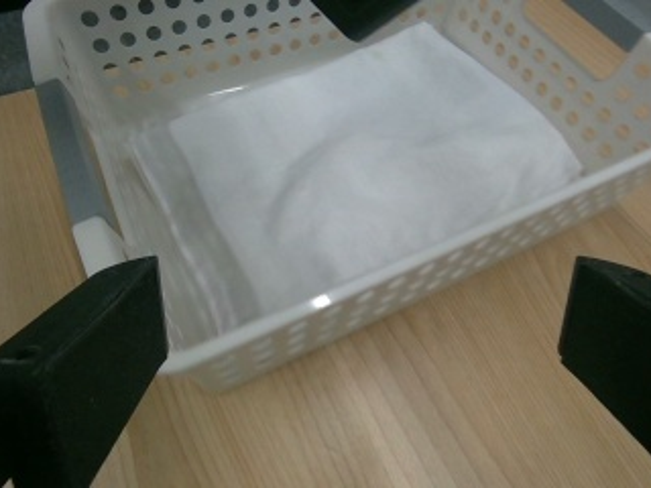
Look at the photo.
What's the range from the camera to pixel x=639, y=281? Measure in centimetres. 8.0 centimetres
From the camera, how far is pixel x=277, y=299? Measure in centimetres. 21.3 centimetres
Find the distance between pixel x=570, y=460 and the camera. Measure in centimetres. 20.0 centimetres
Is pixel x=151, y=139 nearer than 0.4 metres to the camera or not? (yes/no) Yes
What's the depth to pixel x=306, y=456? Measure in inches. 7.7 inches
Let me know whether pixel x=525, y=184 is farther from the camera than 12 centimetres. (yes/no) Yes
